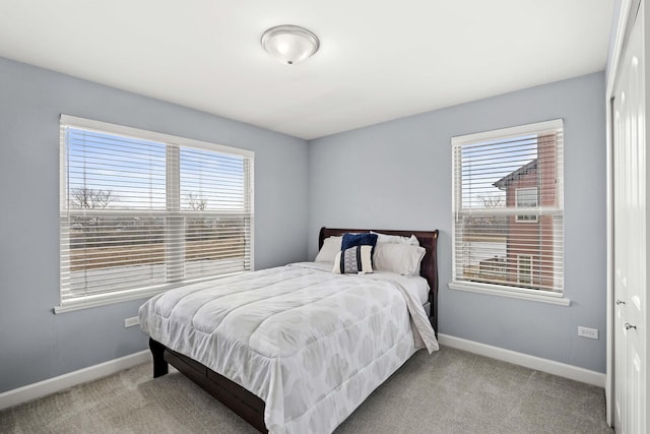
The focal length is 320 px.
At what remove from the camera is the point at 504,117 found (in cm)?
298

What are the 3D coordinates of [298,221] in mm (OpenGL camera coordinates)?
(-386, -58, -4539)

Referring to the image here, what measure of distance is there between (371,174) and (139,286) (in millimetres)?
2782

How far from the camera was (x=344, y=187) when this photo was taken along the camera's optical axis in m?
4.23

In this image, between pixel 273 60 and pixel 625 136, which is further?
pixel 273 60

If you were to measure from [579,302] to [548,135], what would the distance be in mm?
1424

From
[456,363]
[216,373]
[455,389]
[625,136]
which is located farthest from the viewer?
[456,363]

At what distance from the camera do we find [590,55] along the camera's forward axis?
228cm

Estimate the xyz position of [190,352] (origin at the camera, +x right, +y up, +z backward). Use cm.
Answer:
(-90, -90, -211)

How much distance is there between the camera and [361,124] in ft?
12.9

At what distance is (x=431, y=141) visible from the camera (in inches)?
135

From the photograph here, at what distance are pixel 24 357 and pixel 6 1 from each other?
7.69 ft

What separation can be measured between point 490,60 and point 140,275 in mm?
3503

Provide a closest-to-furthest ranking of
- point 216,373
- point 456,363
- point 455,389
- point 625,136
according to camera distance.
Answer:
point 625,136
point 216,373
point 455,389
point 456,363

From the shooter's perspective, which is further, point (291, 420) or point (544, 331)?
point (544, 331)

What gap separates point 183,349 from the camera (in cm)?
217

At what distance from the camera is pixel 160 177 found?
3154 millimetres

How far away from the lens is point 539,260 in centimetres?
279

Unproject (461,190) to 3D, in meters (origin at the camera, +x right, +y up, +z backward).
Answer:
(1.41, 0.27, -3.26)

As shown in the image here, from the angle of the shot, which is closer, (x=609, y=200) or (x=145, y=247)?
(x=609, y=200)

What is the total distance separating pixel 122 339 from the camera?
283cm

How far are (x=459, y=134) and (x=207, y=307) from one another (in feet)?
9.33

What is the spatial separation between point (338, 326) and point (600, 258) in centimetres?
218
